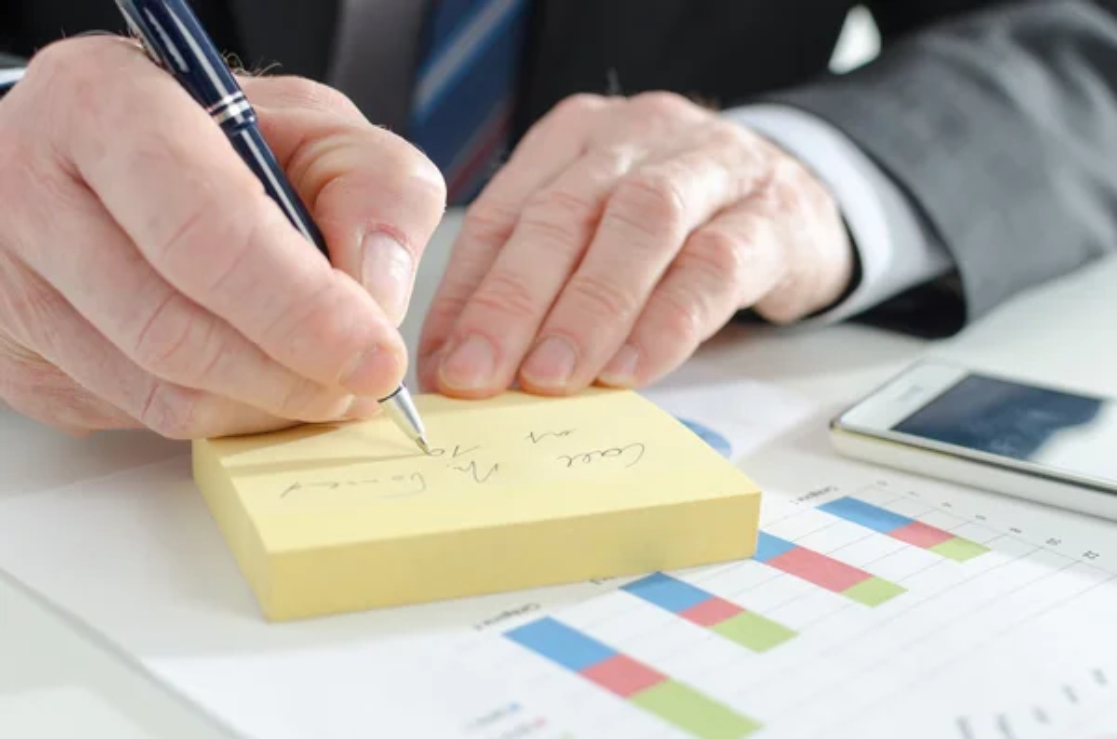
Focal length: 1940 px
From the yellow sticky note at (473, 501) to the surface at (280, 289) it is 6 centimetres.
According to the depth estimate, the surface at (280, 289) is 39 centimetres from the camera.
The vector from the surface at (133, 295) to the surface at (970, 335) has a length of 27 centimetres.
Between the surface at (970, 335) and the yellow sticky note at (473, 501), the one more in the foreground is the yellow sticky note at (473, 501).
